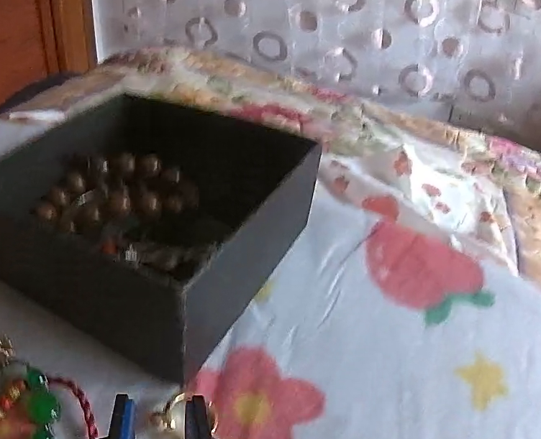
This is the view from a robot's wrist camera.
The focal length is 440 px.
- What is the distance between the camera and the red-corded green charm? Tell me briefly.
- Looks like 136 millimetres.
- I want to know how far the floral sheet at x=414, y=391 is from the camera. Answer in a sentence.
- The depth is 177 millimetres.
